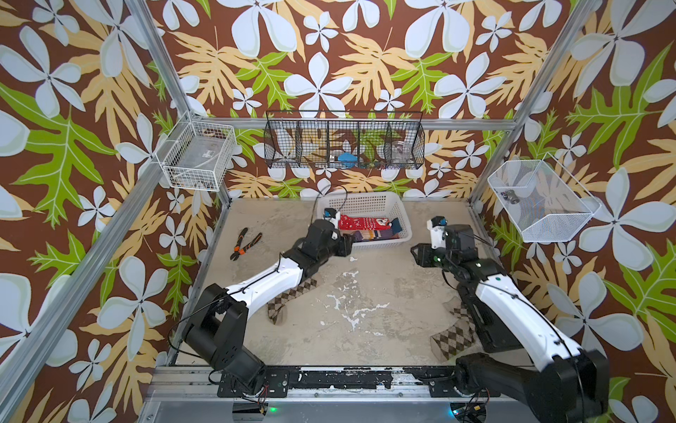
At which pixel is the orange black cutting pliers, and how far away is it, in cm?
(237, 251), 103.4 cm
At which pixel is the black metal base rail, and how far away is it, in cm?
(278, 383), 75.2 cm
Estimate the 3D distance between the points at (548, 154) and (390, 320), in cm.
73.4
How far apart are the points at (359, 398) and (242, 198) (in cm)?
97.1
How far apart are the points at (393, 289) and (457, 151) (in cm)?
62.3
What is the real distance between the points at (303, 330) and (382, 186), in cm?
71.6
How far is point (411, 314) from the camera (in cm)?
89.0
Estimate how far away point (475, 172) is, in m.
1.156
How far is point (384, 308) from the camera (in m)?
0.900
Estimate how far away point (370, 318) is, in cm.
88.0
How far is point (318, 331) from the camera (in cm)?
85.4
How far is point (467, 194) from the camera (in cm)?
125.2
